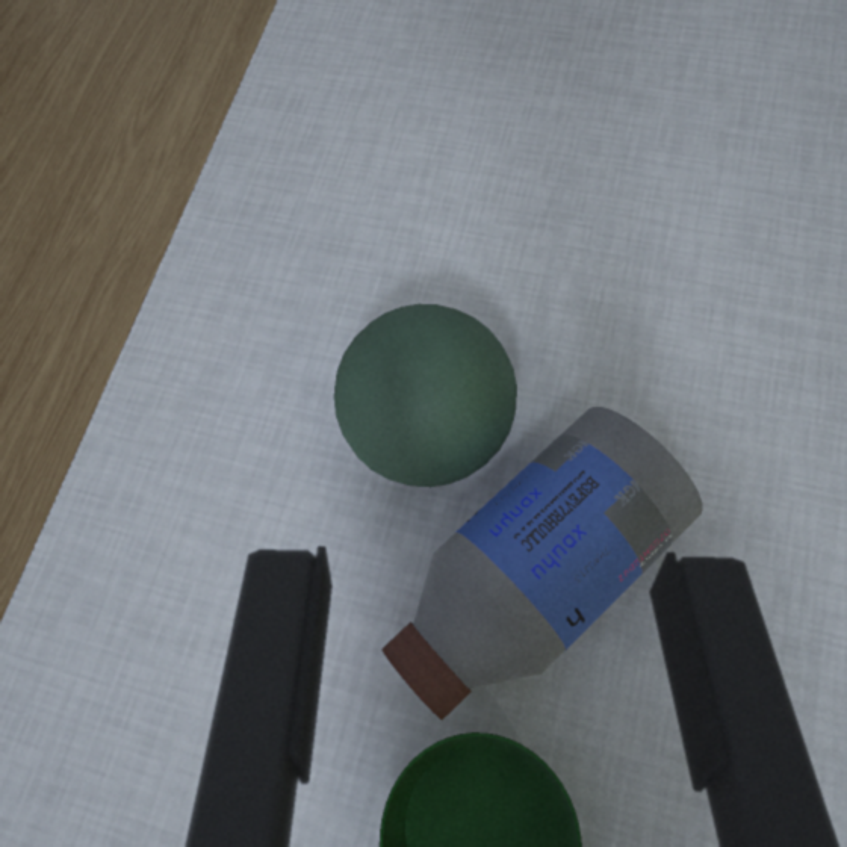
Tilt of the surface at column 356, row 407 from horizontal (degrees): 49°
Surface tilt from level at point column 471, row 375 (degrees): 35°
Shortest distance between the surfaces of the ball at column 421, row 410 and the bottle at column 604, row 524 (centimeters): 1.0 centimeters
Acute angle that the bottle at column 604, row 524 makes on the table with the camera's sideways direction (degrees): 42°
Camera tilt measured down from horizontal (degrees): 69°
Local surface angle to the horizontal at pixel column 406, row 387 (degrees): 20°
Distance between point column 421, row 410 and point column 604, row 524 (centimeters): 6.7 centimeters
